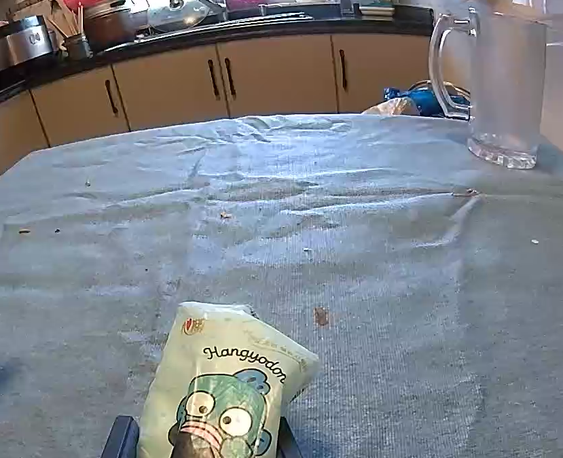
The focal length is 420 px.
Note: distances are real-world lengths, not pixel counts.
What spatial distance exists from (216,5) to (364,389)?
5.720 feet

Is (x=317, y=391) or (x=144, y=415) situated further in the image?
(x=317, y=391)

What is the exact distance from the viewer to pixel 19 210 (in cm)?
34.8

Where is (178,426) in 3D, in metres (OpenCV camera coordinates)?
(-0.025, 0.049, 0.094)

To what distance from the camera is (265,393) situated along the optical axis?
0.329 feet

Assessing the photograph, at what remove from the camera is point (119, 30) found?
1.527 meters

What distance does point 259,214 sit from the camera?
11.61 inches

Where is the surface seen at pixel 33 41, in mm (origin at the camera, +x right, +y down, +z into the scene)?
(-872, -778, 1275)

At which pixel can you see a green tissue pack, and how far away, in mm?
(219, 442), 90 mm

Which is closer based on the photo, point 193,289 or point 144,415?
point 144,415

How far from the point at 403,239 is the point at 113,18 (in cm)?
169.0

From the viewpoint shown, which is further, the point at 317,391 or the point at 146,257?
the point at 146,257

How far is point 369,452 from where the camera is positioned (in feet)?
0.455

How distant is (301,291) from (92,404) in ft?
0.396

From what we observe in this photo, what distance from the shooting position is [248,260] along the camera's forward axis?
0.814 feet

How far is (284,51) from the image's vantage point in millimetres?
1278

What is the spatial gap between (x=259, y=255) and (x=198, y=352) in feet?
0.468

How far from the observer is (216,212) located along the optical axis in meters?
0.302
